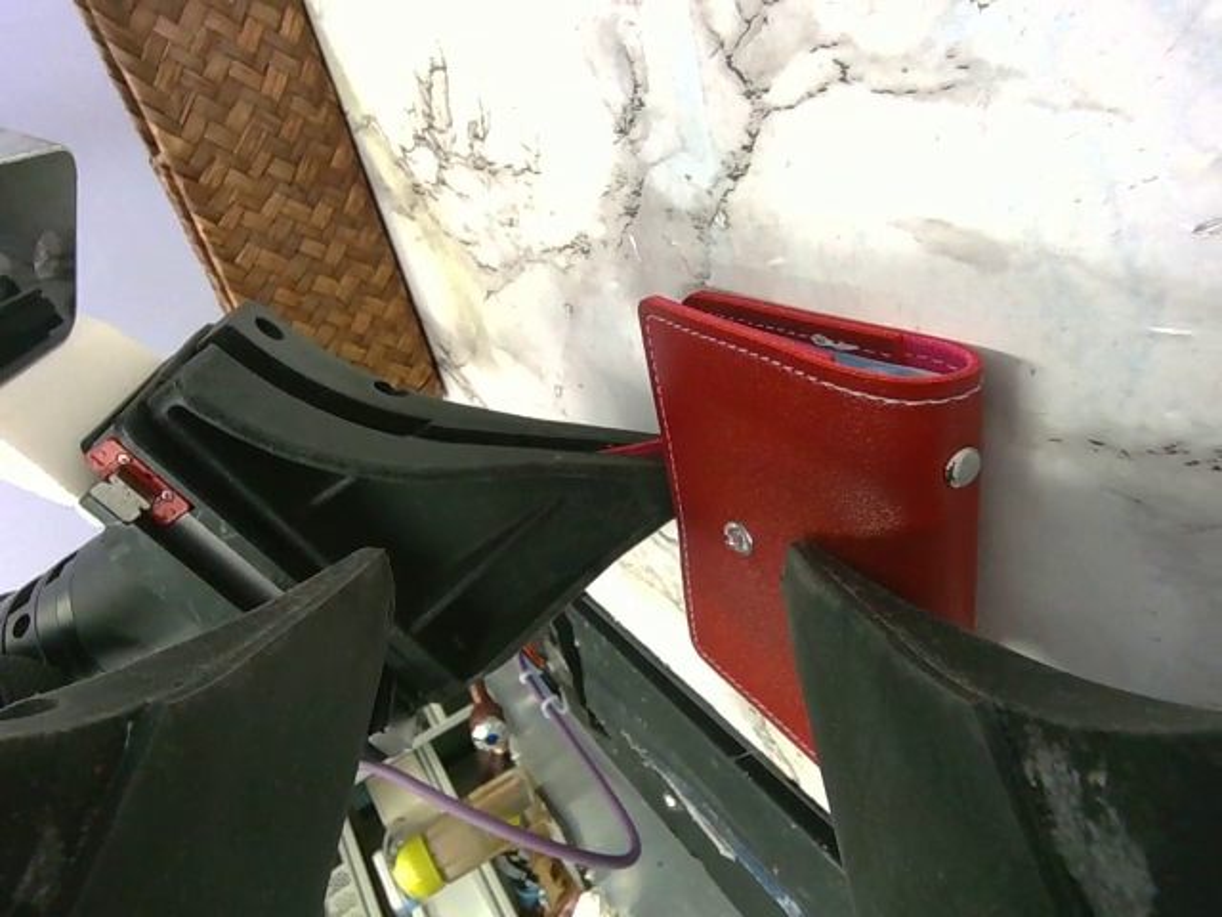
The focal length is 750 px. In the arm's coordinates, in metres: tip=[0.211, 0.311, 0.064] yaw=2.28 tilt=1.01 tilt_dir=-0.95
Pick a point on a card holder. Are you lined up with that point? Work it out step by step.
Card holder: at (825, 430)
Spot straight below the gripper: (720, 492)
Error right in the image ≈ 0.021 m
Error up in the image ≈ 0.034 m
Image right, in the arm's axes = (cos(yaw), sin(yaw)) = (cos(2.28), sin(2.28)) = (-0.651, 0.759)
Image up, in the arm's axes = (-sin(yaw), cos(yaw)) = (-0.759, -0.651)
Move = error right × image right + error up × image up = 0.021 × (-0.651, 0.759) + 0.034 × (-0.759, -0.651) = (-0.039, -0.006) m
Goal = tip + move = (0.211, 0.311) + (-0.039, -0.006) = (0.172, 0.305) m
Length of the move = √((-0.039)² + (-0.006)²) = 0.039 m
Lined up (within 0.02 m)? 0.039 ≥ 0.02, so no
